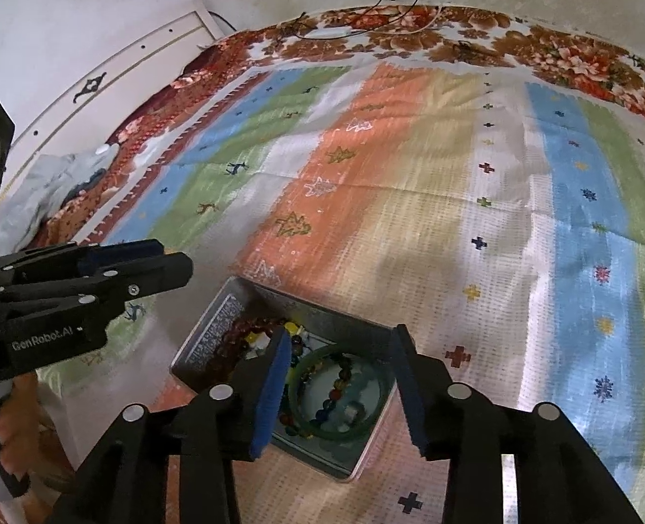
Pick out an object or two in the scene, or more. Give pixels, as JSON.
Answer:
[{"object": "smooth green bangle", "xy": [347, 429]}]

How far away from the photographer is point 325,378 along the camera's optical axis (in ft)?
0.738

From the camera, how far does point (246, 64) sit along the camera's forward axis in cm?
76.4

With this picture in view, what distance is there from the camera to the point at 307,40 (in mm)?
758

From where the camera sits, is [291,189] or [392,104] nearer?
[291,189]

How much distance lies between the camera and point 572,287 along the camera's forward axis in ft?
0.688

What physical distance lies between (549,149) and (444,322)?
0.992 feet

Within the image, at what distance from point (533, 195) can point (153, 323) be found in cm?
44.1

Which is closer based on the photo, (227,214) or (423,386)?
(423,386)

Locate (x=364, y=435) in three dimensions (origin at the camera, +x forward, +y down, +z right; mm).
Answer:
(187, 122, 27)

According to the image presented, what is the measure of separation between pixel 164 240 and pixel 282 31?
2.942 ft

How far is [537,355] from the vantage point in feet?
0.612

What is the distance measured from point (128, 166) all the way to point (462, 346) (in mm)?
714

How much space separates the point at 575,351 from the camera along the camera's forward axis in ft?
0.584

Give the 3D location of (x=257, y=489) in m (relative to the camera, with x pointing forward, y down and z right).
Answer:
(0.176, 0.167, -0.052)

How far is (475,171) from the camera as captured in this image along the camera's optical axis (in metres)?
0.315

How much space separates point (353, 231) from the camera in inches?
12.12

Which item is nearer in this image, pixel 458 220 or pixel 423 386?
pixel 423 386
